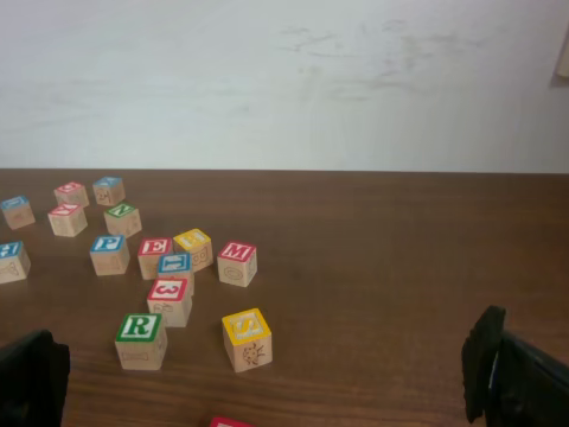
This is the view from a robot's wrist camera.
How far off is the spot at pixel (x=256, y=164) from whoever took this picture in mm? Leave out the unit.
632
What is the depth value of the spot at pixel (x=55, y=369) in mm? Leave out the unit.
83
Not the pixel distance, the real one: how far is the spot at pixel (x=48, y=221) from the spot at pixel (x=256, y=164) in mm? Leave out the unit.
321
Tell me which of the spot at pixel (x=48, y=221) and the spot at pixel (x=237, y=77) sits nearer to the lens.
spot at pixel (x=48, y=221)
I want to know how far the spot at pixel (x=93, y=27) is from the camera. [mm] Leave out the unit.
533
